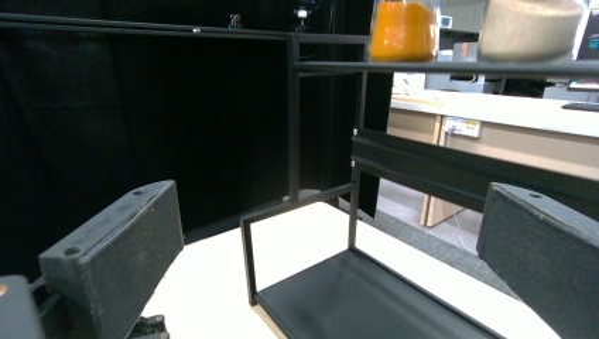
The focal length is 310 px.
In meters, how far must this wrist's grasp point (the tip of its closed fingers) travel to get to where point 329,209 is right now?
0.55

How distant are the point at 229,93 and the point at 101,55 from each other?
1.634 ft

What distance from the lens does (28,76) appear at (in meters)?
0.92

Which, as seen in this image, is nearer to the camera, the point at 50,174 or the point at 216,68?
the point at 50,174

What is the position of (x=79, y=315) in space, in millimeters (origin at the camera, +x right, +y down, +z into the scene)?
(-41, 28, 58)

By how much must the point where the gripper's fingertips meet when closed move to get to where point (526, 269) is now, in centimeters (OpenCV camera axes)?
(4.8, 1.7, -3.6)

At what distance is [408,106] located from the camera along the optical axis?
157.8 centimetres

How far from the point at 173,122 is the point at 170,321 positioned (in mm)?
988

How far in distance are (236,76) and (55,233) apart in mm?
912

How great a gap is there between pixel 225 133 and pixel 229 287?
3.409ft

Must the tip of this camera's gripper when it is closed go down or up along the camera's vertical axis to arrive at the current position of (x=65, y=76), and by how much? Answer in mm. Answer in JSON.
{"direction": "up", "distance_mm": 309}

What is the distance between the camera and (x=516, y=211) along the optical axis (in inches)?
3.06

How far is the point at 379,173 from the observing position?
0.40 meters

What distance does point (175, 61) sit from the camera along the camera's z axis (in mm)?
1190

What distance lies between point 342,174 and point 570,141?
902 mm

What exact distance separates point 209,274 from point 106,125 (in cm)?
87.4

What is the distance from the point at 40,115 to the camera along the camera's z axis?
95.4 cm

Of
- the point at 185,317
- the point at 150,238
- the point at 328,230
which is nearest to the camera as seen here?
the point at 150,238

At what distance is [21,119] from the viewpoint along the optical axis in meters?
0.94

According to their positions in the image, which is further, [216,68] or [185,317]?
[216,68]

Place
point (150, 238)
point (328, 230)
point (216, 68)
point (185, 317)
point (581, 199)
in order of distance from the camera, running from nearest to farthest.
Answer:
point (150, 238)
point (581, 199)
point (185, 317)
point (328, 230)
point (216, 68)

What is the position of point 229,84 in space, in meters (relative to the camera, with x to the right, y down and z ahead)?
(-0.304, -0.384, 1.357)

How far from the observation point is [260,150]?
1.56 meters

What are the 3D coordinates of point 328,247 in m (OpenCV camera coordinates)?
(0.052, 0.133, 0.529)

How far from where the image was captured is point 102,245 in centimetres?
6.0

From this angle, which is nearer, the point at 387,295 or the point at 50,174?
the point at 387,295

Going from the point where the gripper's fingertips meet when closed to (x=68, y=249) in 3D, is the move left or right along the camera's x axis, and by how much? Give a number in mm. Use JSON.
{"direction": "left", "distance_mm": 53}
